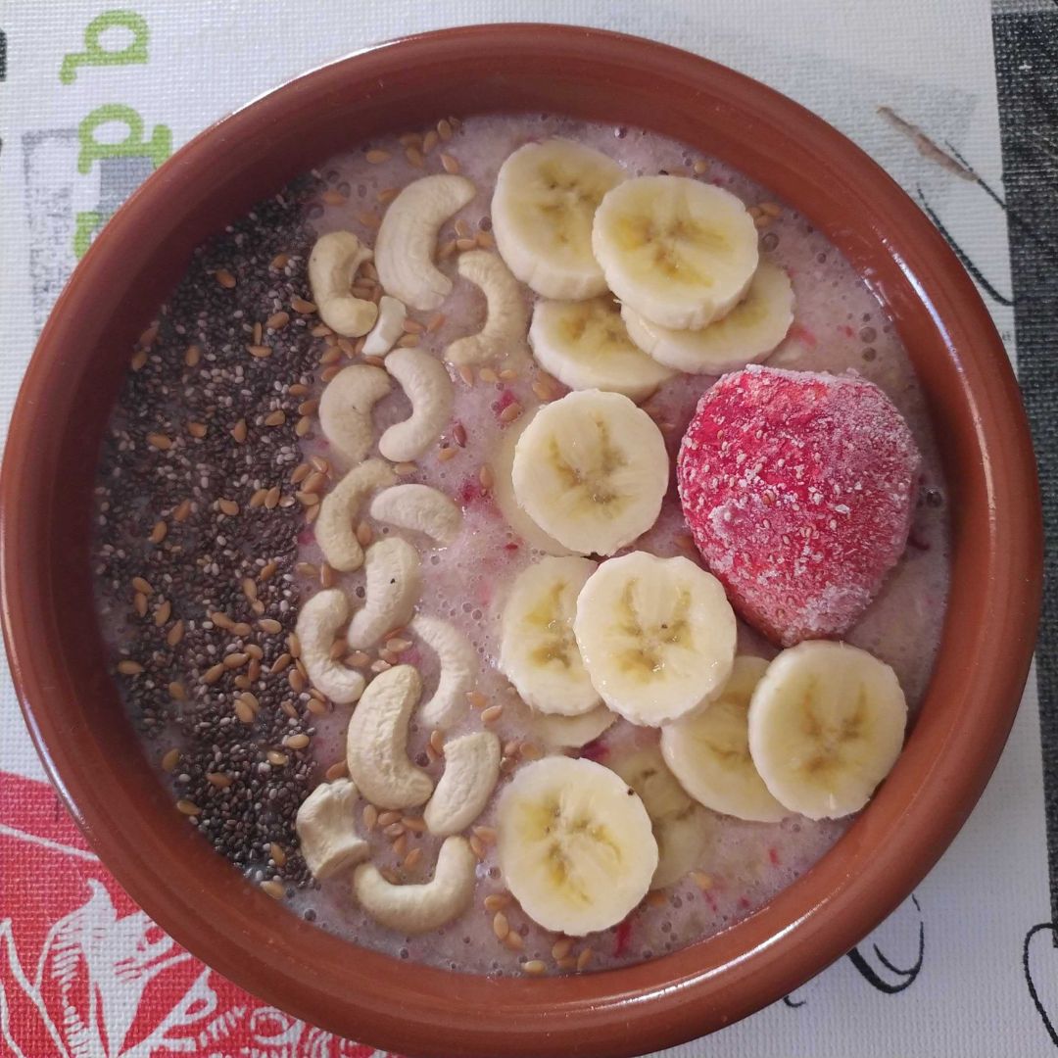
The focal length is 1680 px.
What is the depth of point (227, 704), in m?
0.295
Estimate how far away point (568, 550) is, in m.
0.295
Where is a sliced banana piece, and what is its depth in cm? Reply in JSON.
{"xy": [574, 845], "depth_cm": 28.6}
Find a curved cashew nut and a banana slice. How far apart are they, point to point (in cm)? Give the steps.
Curved cashew nut: pixel (386, 742), depth ≈ 28.8 cm
Banana slice: pixel (825, 727), depth ≈ 28.3 cm
Offset across the image ≈ 7.5 cm
Depth offset = 28.8 − 28.3 = 0.5 cm
Straight-line distance = √(offset across the image² + depth offset²) = √(7.5² + 0.5²) = 7.5 cm
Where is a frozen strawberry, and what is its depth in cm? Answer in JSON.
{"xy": [798, 495], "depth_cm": 27.4}
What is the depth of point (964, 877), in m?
0.304
